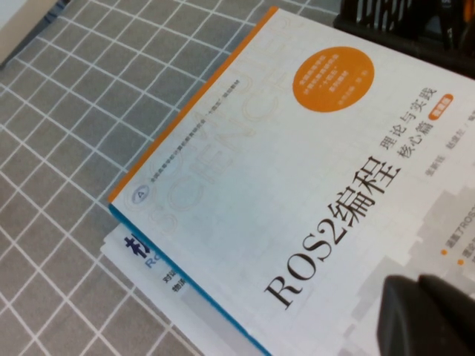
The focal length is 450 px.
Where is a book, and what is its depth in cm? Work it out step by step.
Pixel: (312, 177)
Edges: (226, 317), (443, 70)
Size in the image = sqrt((443 - 226)**2 + (317 - 70)**2) = 329 px
Actual size ~ 19.0 cm
Depth = focal length * actual size / size in the image = 450 * 19.0 / 329 = 26.0 cm
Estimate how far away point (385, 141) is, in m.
0.259
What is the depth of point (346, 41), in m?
0.299
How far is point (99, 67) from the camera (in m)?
0.493
